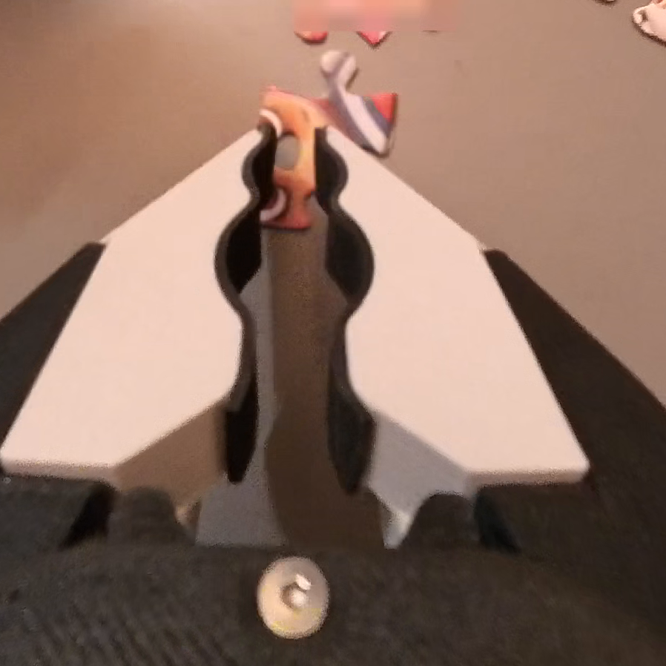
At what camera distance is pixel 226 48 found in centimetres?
15.1

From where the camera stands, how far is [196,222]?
9.6cm

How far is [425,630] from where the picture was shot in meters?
0.056

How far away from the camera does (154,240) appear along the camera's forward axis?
93 mm

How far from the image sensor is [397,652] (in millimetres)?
55

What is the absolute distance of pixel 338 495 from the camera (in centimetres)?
16.6

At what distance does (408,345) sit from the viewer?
0.081m
